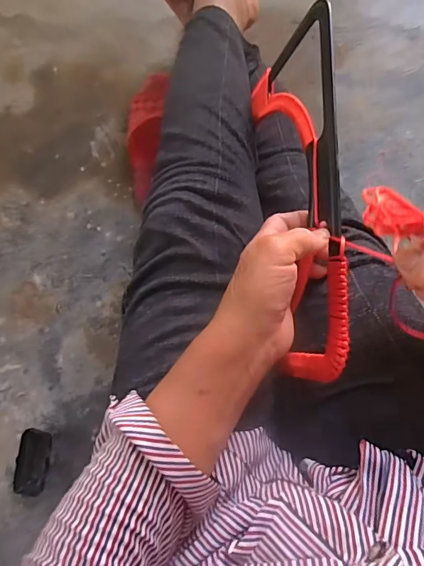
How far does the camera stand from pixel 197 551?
30.0cm

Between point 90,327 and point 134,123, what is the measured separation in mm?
361

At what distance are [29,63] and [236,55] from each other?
47.3 centimetres

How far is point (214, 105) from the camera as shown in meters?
0.480

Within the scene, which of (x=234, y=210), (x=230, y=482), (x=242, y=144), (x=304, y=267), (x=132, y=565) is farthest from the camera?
(x=242, y=144)

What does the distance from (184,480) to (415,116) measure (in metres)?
0.686

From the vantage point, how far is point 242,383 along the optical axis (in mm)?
297

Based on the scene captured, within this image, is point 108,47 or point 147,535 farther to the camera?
point 108,47

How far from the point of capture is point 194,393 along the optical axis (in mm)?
284

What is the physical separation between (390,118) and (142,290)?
21.82 inches

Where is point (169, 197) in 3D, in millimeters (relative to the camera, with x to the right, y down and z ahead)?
(-41, -81, 399)

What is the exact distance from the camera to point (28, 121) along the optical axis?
31.18 inches

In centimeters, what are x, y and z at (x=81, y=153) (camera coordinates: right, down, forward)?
(-23.8, -23.7, 77.0)

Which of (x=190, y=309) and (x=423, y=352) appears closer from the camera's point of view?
(x=423, y=352)

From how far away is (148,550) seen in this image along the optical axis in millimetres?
270

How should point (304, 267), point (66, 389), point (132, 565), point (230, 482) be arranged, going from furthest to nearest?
1. point (66, 389)
2. point (304, 267)
3. point (230, 482)
4. point (132, 565)

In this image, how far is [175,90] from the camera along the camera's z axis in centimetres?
49.2

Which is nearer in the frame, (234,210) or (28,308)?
(234,210)

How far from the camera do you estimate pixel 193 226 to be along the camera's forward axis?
390mm

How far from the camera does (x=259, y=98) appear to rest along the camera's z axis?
481 mm

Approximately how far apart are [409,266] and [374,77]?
22.91 inches

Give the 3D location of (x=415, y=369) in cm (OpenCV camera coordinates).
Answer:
(16.0, 6.8, 33.2)

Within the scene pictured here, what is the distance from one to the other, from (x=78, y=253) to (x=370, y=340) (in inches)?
22.25
